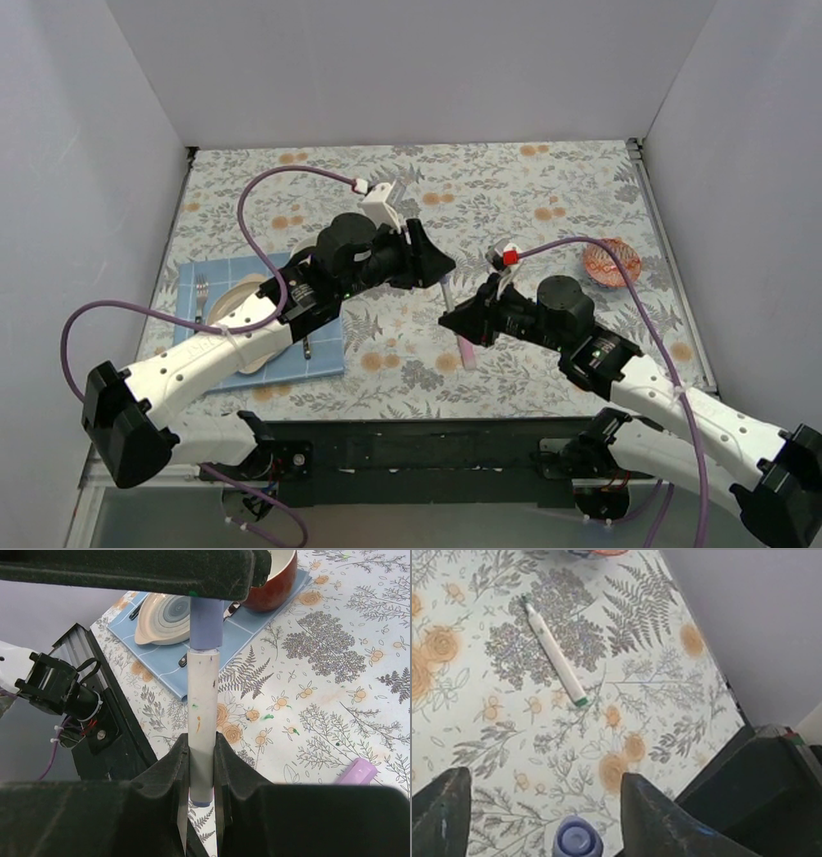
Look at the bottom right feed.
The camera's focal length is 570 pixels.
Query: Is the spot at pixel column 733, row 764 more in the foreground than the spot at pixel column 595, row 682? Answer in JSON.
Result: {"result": true}
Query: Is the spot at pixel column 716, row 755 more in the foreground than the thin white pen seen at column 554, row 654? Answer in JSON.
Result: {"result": false}
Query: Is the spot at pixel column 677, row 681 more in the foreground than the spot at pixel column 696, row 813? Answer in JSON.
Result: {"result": false}
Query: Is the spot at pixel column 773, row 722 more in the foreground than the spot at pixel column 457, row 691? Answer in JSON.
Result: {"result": false}
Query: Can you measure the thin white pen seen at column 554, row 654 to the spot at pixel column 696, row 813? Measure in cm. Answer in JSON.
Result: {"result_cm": 32.8}
